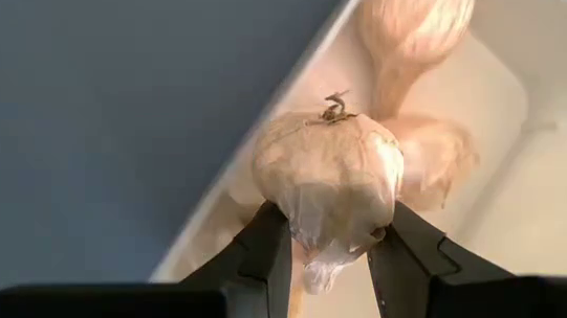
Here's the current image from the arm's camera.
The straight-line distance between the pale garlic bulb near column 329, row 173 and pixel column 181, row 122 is 105mm.
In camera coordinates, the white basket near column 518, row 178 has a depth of 195mm.
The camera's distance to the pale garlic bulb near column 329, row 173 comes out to 81mm.
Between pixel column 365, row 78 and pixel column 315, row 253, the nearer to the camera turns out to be pixel column 315, row 253.
